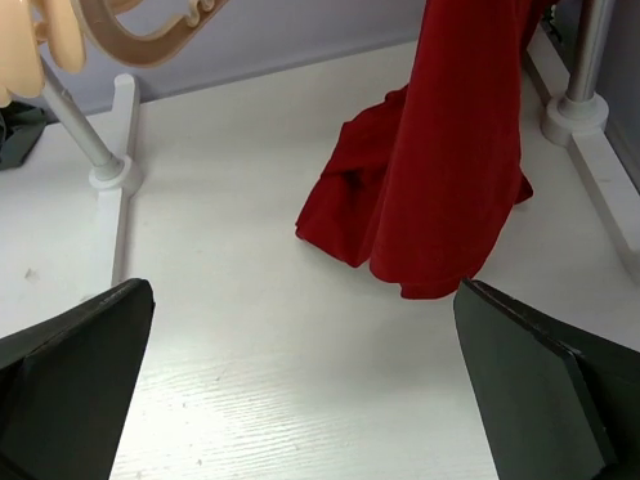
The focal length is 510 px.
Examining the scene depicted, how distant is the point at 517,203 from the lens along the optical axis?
1.589 feet

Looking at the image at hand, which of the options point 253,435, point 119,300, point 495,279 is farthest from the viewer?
point 495,279

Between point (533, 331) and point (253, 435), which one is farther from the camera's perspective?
point (253, 435)

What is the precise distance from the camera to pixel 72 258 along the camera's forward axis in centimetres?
56.0

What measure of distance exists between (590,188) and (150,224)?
17.76 inches

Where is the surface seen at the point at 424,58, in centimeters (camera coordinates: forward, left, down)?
(20.9, -4.3, -7.5)

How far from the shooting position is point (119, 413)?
0.125 metres

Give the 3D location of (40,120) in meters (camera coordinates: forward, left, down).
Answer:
(0.714, 0.408, -0.175)

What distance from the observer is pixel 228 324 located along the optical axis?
0.476 metres

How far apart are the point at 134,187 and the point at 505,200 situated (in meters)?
0.454

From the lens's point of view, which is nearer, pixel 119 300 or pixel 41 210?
pixel 119 300

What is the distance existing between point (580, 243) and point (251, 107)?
407 mm

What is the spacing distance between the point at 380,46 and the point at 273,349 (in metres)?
0.435

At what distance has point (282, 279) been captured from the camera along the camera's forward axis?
491mm

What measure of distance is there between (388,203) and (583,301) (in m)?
0.244

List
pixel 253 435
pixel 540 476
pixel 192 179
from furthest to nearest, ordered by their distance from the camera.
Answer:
pixel 192 179
pixel 253 435
pixel 540 476

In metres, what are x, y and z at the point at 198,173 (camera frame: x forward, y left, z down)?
(0.594, 0.144, -0.080)

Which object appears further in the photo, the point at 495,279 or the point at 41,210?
the point at 41,210

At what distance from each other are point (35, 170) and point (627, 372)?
730mm

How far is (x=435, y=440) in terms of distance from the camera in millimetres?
389

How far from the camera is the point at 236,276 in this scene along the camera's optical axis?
504 millimetres

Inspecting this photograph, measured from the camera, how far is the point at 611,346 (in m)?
0.094

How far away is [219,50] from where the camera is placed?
67.2 cm
